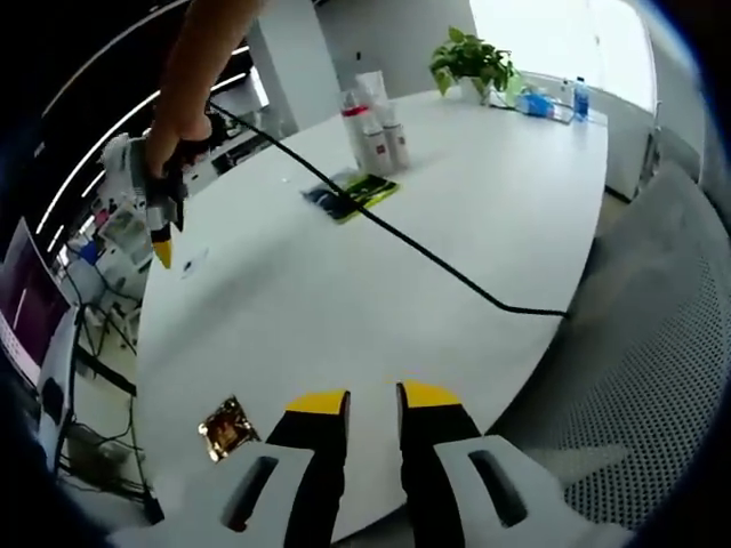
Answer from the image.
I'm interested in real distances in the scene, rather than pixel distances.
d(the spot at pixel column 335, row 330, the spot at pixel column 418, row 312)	3 inches
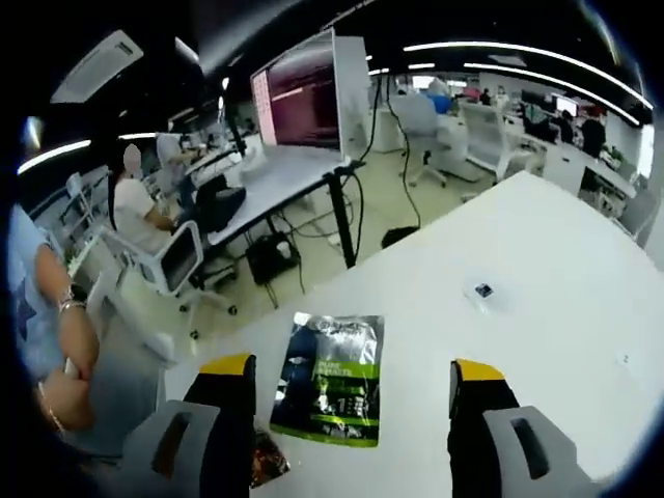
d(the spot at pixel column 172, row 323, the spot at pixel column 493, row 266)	73 inches
